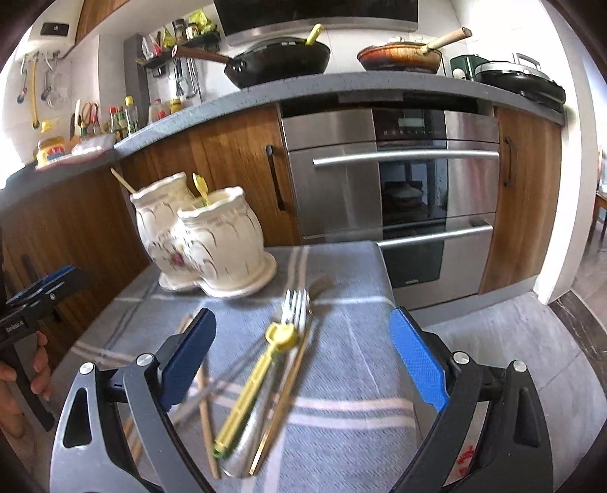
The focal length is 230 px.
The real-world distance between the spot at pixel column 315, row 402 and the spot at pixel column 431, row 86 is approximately 58.8 centimetres.
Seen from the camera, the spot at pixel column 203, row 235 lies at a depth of 21.6 centimetres.
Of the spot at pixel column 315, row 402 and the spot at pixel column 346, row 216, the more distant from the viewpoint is the spot at pixel column 346, row 216.
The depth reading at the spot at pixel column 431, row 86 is 36.2 centimetres.
